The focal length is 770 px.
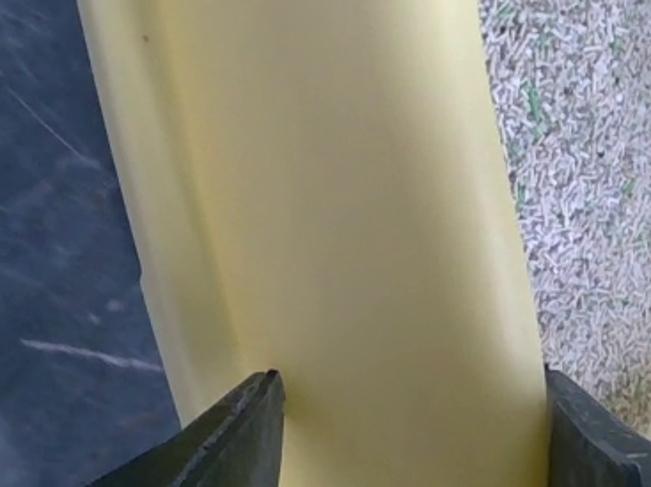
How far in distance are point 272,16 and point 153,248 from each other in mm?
54

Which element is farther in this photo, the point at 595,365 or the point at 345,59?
the point at 595,365

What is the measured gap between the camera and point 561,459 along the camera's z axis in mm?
116

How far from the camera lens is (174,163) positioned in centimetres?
13.9

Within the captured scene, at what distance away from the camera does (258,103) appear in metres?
0.120

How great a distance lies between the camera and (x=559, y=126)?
0.272 metres

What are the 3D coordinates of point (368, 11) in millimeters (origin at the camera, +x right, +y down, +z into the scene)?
(6, -30, 100)

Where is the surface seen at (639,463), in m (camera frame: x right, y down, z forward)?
(0.040, 0.028, 0.091)

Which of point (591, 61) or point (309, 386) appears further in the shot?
point (591, 61)

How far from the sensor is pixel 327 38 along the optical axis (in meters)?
0.105

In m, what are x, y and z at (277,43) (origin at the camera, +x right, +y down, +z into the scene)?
(-0.006, -0.028, 0.113)

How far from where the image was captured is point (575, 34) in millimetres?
268

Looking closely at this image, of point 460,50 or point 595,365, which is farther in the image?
point 595,365

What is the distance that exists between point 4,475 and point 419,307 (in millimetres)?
183

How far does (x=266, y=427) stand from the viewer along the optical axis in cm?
13.2

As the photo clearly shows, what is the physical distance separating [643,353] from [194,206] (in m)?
0.247

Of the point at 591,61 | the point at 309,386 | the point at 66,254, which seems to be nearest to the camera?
the point at 309,386

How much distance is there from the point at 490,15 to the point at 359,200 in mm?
162

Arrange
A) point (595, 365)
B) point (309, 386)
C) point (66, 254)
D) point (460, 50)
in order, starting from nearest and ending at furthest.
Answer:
point (460, 50) → point (309, 386) → point (66, 254) → point (595, 365)

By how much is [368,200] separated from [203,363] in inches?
2.26

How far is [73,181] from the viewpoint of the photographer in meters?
0.239

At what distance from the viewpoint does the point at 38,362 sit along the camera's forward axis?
0.793ft

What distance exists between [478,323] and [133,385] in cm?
17.2
